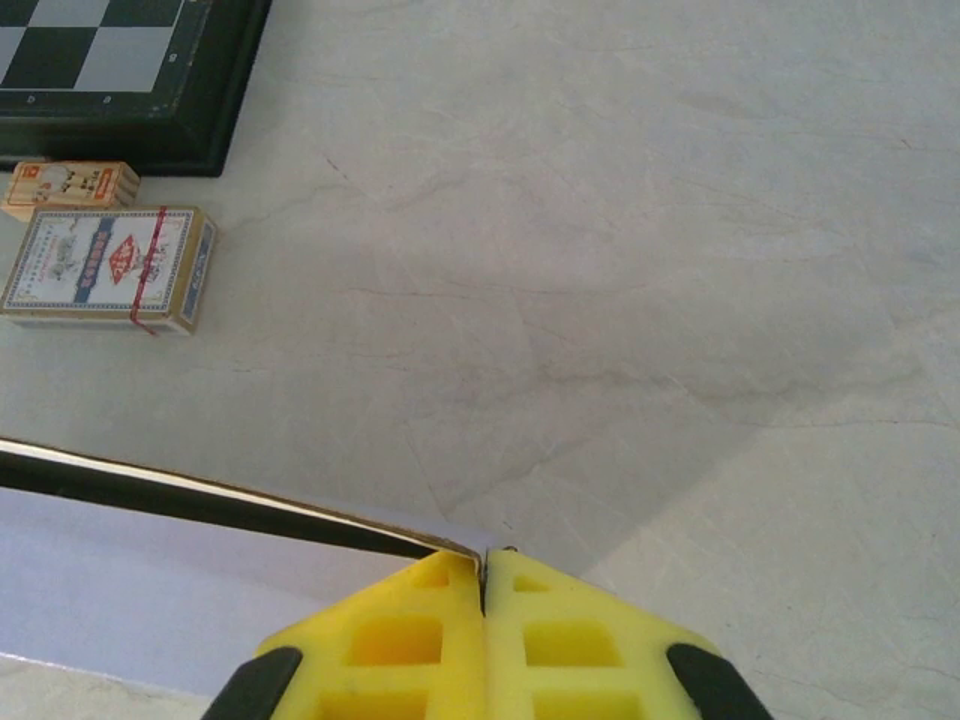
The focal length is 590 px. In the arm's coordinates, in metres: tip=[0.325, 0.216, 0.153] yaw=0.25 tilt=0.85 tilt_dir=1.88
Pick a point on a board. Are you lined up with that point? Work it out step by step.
Board: pixel (131, 81)
Spot straight below the gripper: (507, 594)
Error right in the image ≈ -0.170 m
Error up in the image ≈ 0.226 m
Image right, in the arm's axes = (cos(yaw), sin(yaw)) = (cos(0.25), sin(0.25)) = (0.969, 0.247)
Image up, in the arm's axes = (-sin(yaw), cos(yaw)) = (-0.247, 0.969)
Move = error right * image right + error up * image up = -0.170 * (0.969, 0.247) + 0.226 * (-0.247, 0.969) = (-0.221, 0.177) m
New position = tip + move = (0.325, 0.216) + (-0.221, 0.177) = (0.104, 0.393) m
Distance to move = sqrt((-0.221)^2 + 0.177^2) = 0.283 m
Lined up (within 0.02 m)? 0.283 >= 0.02, so no
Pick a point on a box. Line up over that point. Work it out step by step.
Box: pixel (95, 269)
Spot straight below the gripper: (507, 594)
Error right in the image ≈ -0.185 m
Error up in the image ≈ 0.140 m
Image right, in the arm's axes = (cos(yaw), sin(yaw)) = (cos(0.25), sin(0.25)) = (0.969, 0.247)
Image up, in the arm's axes = (-sin(yaw), cos(yaw)) = (-0.247, 0.969)
Move = error right * image right + error up * image up = -0.185 * (0.969, 0.247) + 0.140 * (-0.247, 0.969) = (-0.214, 0.090) m
New position = tip + move = (0.325, 0.216) + (-0.214, 0.090) = (0.111, 0.306) m
Distance to move = sqrt((-0.214)^2 + 0.090^2) = 0.232 m
Lined up already (within 0.02 m)? 0.232 >= 0.02, so no
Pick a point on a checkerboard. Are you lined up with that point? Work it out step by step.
Checkerboard: pixel (78, 45)
Spot straight below the gripper: (507, 594)
Error right in the image ≈ -0.204 m
Error up in the image ≈ 0.253 m
Image right, in the arm's axes = (cos(yaw), sin(yaw)) = (cos(0.25), sin(0.25)) = (0.969, 0.247)
Image up, in the arm's axes = (-sin(yaw), cos(yaw)) = (-0.247, 0.969)
Move = error right * image right + error up * image up = -0.204 * (0.969, 0.247) + 0.253 * (-0.247, 0.969) = (-0.260, 0.195) m
New position = tip + move = (0.325, 0.216) + (-0.260, 0.195) = (0.065, 0.411) m
Distance to move = sqrt((-0.260)^2 + 0.195^2) = 0.325 m
Lined up (within 0.02 m)? 0.325 >= 0.02, so no
